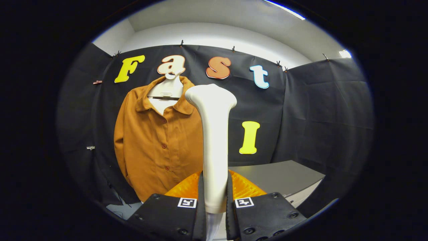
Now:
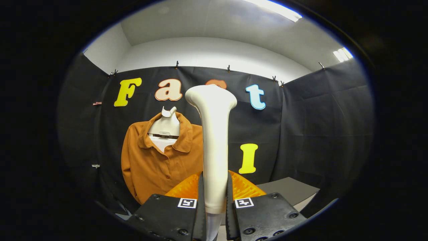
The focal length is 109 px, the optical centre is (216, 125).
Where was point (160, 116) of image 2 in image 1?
[163, 79]
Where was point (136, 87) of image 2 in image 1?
[139, 63]
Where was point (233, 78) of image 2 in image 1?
[237, 57]
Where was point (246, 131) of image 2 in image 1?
[249, 108]
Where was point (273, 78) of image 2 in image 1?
[277, 63]
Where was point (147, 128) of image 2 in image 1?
[147, 90]
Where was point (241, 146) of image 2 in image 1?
[243, 123]
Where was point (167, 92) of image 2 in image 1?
[169, 67]
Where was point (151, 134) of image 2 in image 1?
[151, 97]
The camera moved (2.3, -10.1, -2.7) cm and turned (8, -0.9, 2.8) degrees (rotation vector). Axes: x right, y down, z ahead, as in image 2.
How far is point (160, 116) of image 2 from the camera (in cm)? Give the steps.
Match in image 1: (163, 79)
Lens distortion: too large to triangulate
Depth ≈ 41.7 cm
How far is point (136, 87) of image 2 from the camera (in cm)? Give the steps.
Match in image 1: (139, 63)
Lens distortion: too large to triangulate
Depth ≈ 74.1 cm
